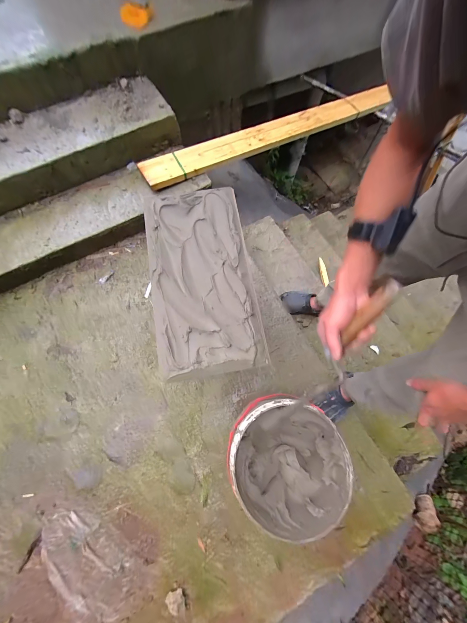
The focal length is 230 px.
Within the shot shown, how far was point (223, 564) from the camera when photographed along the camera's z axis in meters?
0.803

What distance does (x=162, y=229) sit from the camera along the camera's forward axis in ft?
2.330

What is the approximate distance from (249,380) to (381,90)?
1803 mm

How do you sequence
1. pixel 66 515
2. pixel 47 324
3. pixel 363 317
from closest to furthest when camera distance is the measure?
pixel 363 317 → pixel 66 515 → pixel 47 324

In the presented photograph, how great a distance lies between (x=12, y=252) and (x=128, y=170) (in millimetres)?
643

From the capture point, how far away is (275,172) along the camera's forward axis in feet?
7.722

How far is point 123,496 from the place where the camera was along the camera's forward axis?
2.799 ft

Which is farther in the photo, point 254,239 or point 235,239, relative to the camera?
point 254,239

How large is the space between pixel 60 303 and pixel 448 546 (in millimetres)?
2053

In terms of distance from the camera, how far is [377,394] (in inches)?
26.54

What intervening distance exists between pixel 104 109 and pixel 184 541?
1837 millimetres

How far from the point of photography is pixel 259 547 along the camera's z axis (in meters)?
0.839

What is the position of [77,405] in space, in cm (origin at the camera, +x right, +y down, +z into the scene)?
(-62.8, 37.9, 93.6)

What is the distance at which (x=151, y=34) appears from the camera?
107.1 centimetres

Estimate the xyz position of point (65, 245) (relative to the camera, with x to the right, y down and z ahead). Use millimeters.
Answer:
(-744, -291, 1029)

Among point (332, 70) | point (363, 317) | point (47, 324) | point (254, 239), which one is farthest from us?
point (332, 70)

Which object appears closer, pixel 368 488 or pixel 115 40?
pixel 368 488

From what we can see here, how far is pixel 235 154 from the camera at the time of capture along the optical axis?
1.133 meters

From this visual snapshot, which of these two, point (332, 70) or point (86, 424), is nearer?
point (86, 424)

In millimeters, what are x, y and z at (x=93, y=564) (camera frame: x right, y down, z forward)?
(-476, 859, 789)

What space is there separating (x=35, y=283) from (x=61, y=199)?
419 mm

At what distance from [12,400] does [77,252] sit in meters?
0.674

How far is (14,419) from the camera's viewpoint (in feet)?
3.030
